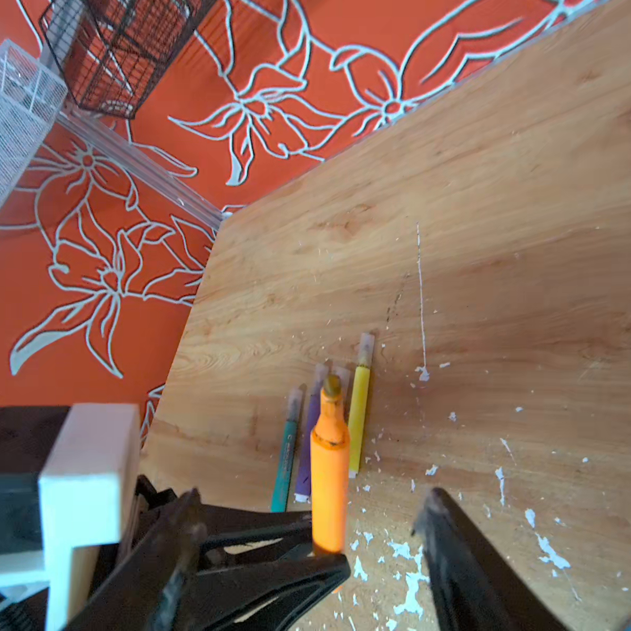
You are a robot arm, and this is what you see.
Prompt: Direction to move the frosted cap @ (366, 347) so it's aligned with the gripper (right/left, image frame)?
Response: left

Prompt: Does the frosted cap @ (366, 347) need to move down or up in the image so that it reaches the green pen @ (284, 464)?
Response: down

Prompt: if the gripper stays where it is, does the green pen @ (284, 464) have to go left to line up with it? Return a boolean.
Response: false

